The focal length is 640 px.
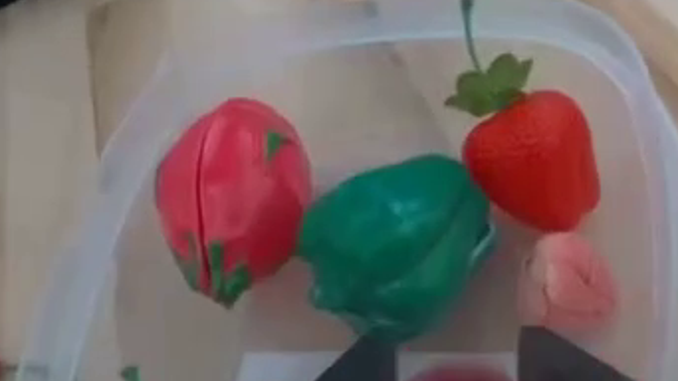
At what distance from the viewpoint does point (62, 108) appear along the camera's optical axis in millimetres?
322

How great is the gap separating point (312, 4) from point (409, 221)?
0.170 m

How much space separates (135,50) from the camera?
1.081 feet

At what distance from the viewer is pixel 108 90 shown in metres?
0.319

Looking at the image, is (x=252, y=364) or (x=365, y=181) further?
(x=252, y=364)

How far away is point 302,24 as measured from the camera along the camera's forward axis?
0.299 metres

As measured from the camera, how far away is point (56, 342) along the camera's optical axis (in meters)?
0.242

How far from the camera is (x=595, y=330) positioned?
0.577 feet

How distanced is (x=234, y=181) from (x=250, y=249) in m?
0.020

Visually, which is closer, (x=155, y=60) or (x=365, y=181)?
(x=365, y=181)

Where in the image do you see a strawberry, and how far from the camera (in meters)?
(536, 153), 0.176 meters

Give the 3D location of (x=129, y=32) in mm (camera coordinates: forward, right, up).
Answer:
(340, -103, 78)

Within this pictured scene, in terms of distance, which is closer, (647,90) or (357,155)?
(647,90)

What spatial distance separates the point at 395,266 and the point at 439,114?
0.310 feet

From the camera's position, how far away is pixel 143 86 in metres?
0.312

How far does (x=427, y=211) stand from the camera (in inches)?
6.54

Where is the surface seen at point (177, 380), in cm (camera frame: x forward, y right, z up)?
(21.6, -5.3, -6.3)

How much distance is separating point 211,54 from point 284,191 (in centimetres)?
13.4
